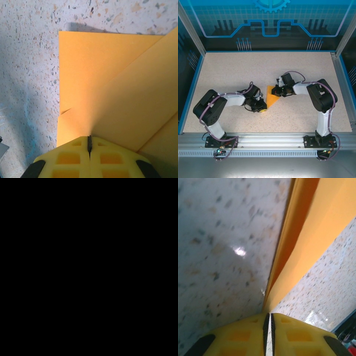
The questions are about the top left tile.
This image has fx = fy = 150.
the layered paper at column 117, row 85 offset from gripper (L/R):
0.5 inches right
